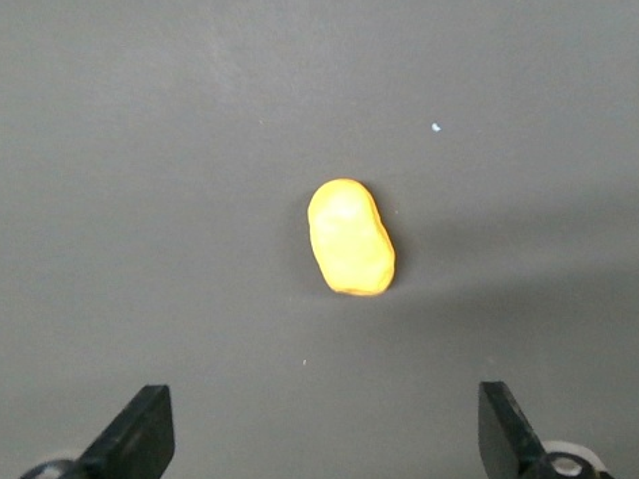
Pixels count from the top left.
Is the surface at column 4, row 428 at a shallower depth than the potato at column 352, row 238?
No
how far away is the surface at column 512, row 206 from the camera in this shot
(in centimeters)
40.6cm
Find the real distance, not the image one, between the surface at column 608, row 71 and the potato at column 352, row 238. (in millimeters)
233mm
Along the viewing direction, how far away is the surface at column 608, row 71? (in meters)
0.377m
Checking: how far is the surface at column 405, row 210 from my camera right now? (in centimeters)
41.7cm
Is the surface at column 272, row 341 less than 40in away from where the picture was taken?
Yes
